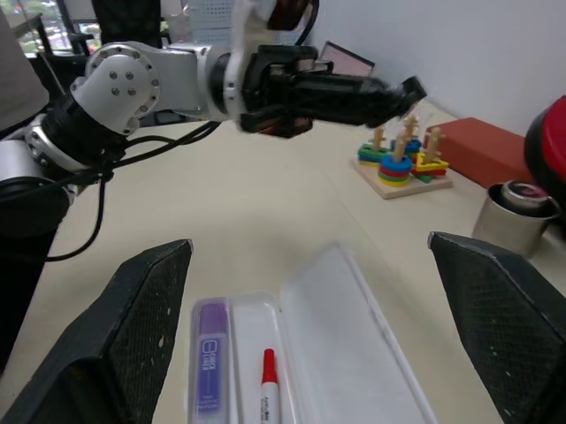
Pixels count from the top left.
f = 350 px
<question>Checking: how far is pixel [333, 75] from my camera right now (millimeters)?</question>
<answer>About 241 mm.</answer>
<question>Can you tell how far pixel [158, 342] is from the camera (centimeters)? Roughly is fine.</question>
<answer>About 8 cm.</answer>
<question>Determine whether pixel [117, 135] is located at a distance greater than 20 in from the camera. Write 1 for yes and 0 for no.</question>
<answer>0</answer>
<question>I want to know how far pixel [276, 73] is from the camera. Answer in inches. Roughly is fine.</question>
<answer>About 10 in.</answer>
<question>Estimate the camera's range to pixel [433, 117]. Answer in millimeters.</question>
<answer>About 814 mm.</answer>
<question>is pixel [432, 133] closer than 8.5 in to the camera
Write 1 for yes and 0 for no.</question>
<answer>0</answer>
